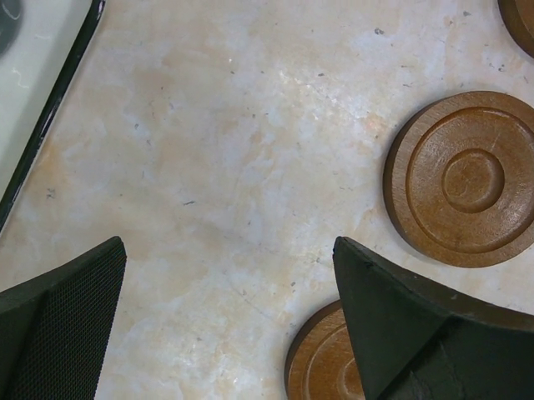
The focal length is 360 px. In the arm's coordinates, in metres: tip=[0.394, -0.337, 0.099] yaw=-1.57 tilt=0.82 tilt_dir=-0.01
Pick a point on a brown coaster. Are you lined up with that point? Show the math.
Brown coaster: at (474, 177)
Spot straight below the gripper: (227, 225)
Offset right in the image ≈ 0.155 m
Offset up in the image ≈ 0.030 m
Image right, in the arm's axes = (cos(yaw), sin(yaw)) = (cos(-1.57), sin(-1.57)) = (0.001, -1.000)
Image up, in the arm's axes = (-sin(yaw), cos(yaw)) = (1.000, 0.001)
Move = offset right × image right + offset up × image up = 0.155 × (0.001, -1.000) + 0.030 × (1.000, 0.001) = (0.030, -0.155) m
Target = tip + move = (0.394, -0.337) + (0.030, -0.155) = (0.424, -0.492) m
Distance to move = √(0.030² + (-0.155)²) = 0.158 m
Lined up (within 0.02 m)? 0.158 ≥ 0.02, so no
